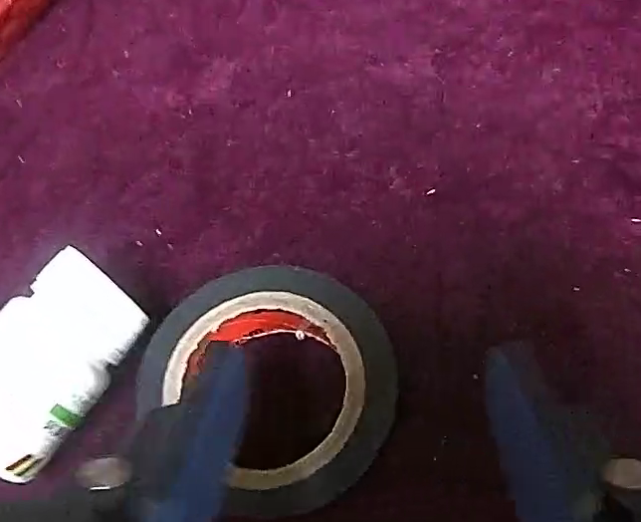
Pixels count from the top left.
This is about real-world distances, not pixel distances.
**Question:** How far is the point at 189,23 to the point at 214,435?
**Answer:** ~18 cm

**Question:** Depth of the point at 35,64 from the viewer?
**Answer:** ~24 cm

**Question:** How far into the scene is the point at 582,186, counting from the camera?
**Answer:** ~16 cm

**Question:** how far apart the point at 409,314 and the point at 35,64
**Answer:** ~20 cm

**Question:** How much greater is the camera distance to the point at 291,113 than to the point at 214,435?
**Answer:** ~9 cm

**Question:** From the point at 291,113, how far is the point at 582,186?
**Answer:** ~9 cm

